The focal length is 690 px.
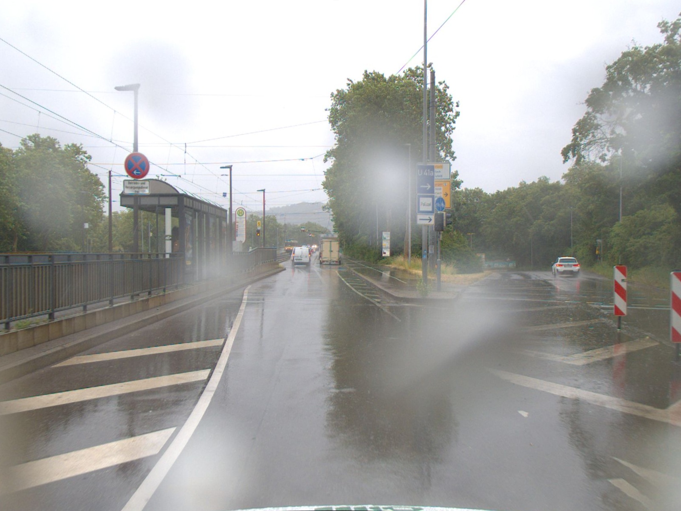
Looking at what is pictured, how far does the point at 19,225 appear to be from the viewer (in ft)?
215

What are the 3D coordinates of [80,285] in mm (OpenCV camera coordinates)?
(-4400, 489, 11597)

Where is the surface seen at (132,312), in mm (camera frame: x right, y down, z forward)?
(-4264, 1106, 14044)

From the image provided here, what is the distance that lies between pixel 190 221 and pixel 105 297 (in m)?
8.07

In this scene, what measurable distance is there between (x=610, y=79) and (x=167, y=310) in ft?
35.5

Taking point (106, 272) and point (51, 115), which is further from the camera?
point (51, 115)

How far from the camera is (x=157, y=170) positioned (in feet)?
51.9

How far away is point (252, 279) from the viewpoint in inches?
1285

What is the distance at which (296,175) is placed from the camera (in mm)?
22073

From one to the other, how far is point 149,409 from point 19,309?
374 centimetres

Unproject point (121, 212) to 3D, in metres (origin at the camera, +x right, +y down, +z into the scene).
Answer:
(-5.03, -0.94, 15.71)

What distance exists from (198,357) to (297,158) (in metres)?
12.8

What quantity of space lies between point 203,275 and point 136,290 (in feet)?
24.6

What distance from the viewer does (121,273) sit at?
13.9 m

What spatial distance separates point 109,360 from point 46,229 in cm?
7327

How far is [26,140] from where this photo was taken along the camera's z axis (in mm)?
77298

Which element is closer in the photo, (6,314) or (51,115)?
(6,314)

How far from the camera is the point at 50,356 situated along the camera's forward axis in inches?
351

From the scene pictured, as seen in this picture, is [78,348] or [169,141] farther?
[169,141]

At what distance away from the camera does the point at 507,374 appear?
8895 millimetres

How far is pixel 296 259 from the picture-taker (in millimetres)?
63981

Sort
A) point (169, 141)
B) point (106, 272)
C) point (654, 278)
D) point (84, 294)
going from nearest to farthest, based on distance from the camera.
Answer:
1. point (84, 294)
2. point (106, 272)
3. point (169, 141)
4. point (654, 278)

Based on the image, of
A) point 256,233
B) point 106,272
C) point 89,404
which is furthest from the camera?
point 256,233
